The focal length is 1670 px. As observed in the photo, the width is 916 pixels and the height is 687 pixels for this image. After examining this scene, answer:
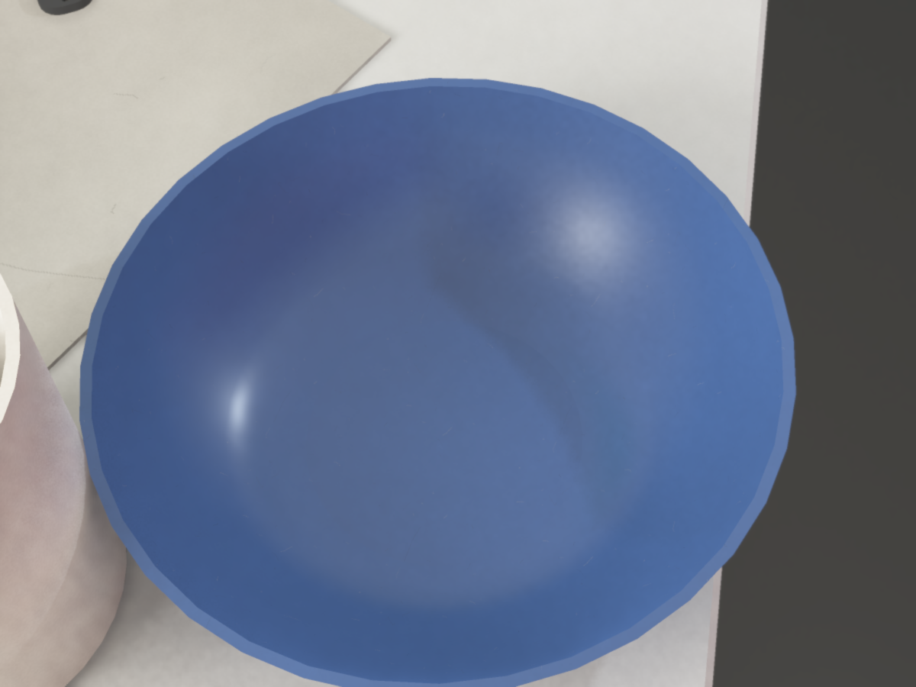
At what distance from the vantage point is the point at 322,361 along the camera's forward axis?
1.535ft

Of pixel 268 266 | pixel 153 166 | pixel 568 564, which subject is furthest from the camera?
pixel 153 166

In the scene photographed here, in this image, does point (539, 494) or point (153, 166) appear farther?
point (153, 166)

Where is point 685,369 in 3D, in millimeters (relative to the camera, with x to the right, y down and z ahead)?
(61, 7, 445)

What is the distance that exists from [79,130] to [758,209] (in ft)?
2.58

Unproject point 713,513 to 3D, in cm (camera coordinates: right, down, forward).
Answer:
(6.2, 4.1, 40.8)

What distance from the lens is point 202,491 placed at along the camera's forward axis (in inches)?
17.03

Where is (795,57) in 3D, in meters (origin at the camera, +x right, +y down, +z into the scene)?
(0.263, -0.223, 1.300)

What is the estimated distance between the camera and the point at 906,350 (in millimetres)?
1159

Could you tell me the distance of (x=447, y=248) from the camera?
477mm

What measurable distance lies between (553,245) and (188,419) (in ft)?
0.37

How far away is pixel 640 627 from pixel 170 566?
112mm

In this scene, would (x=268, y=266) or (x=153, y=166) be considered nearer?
(x=268, y=266)

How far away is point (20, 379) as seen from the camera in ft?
1.15

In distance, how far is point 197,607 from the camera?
0.38 m

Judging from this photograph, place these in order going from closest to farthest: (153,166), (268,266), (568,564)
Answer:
(568,564) < (268,266) < (153,166)

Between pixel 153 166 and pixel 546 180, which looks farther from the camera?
pixel 153 166

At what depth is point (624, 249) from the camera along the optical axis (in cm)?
46.1

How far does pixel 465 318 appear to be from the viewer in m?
0.47

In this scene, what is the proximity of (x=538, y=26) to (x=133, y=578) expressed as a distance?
220mm

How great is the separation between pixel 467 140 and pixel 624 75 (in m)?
0.08

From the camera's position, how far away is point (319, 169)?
0.47m

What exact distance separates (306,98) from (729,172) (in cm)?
13.3
